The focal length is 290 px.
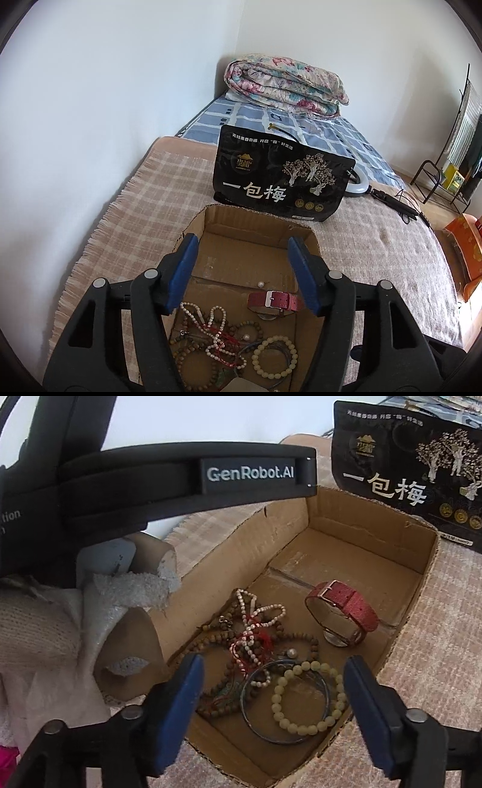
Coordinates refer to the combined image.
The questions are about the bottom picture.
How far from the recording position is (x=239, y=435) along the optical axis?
1.487 feet

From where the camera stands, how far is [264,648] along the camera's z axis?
0.776 feet

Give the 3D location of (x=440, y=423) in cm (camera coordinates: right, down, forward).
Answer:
(19.9, -17.3, 19.9)

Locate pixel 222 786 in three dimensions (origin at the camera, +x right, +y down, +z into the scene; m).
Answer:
(-0.019, 0.154, 0.186)

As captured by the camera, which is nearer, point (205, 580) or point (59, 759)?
point (59, 759)

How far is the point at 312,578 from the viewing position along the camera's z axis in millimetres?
285

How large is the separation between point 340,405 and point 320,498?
0.13 m

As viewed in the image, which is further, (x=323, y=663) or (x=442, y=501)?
(x=442, y=501)

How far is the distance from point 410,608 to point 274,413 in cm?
48.1

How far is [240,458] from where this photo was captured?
2.95 inches

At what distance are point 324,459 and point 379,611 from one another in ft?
1.11

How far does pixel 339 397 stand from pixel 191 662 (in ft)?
2.57

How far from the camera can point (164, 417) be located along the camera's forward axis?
13.52 inches

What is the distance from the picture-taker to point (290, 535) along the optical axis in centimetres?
32.4

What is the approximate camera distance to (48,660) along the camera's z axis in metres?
0.08

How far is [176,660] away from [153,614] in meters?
0.06

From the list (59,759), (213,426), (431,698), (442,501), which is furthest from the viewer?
(213,426)

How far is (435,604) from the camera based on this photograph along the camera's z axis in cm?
23.0

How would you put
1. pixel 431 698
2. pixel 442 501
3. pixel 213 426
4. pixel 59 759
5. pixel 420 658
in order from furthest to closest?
pixel 213 426, pixel 442 501, pixel 420 658, pixel 431 698, pixel 59 759

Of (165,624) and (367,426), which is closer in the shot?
(165,624)

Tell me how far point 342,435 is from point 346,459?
0.03 metres

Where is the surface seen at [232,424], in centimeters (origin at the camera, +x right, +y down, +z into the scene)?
(-2.1, -28.8, 43.1)

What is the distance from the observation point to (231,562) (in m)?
0.28
